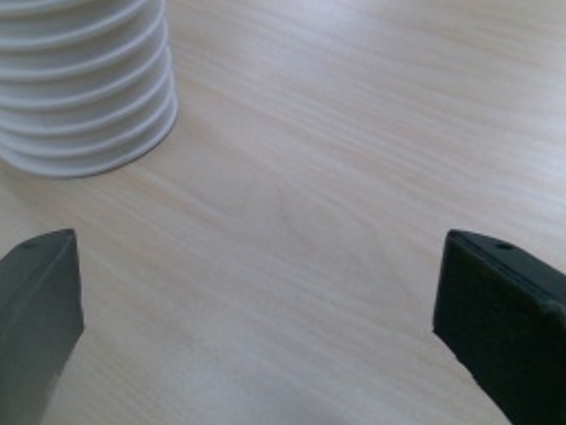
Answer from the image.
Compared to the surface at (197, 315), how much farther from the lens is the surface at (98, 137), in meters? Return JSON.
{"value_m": 0.027}
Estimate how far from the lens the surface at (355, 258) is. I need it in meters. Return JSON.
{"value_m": 0.174}
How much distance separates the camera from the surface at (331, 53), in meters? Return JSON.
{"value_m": 0.260}
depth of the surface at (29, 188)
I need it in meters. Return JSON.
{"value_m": 0.183}
